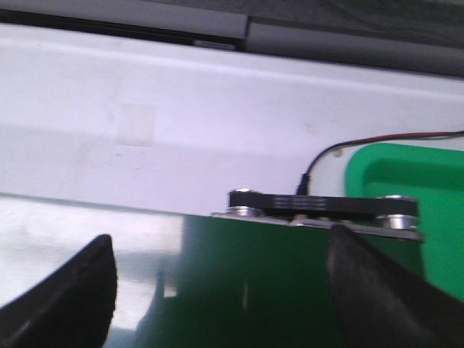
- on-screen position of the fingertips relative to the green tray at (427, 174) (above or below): Below.
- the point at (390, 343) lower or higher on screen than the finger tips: Lower.
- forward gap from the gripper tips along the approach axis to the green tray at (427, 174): 179 mm.
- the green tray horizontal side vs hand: Right.
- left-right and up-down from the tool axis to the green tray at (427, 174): 162 mm right; 48 mm down.
